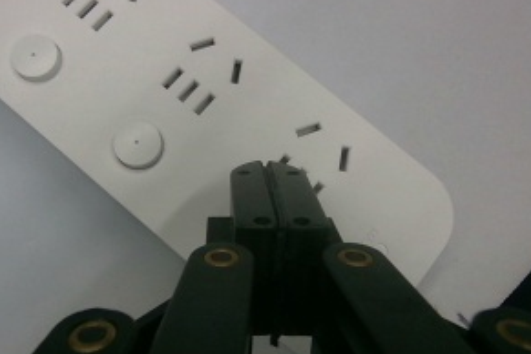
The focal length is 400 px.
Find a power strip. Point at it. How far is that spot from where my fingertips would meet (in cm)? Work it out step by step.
Where the fingertips would meet: at (272, 220), depth ≈ 11.2 cm
Power strip: at (152, 112), depth ≈ 12.0 cm
Ahead = object depth − fingertip depth = 12.0 − 11.2 = 0.8 cm
Right of the fingertips ≈ -3.6 cm
Down from the fingertips ≈ -3.3 cm
Distance = √(ahead² + right² + down²) = √(0.8² + (-3.6)² + (-3.3)²) = 4.9 cm
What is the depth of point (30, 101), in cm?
12.0
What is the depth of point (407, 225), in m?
0.116
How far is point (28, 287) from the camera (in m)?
0.143
